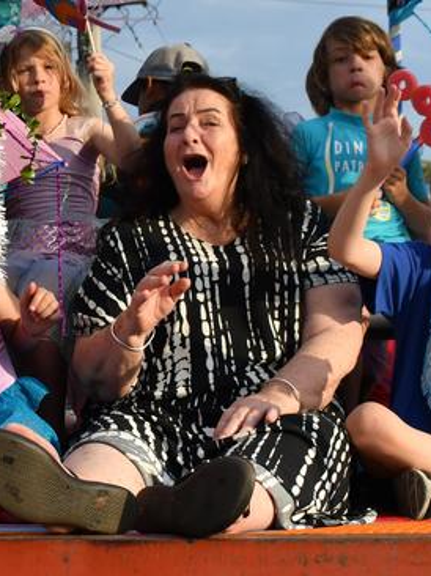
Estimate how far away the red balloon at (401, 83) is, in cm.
423.4
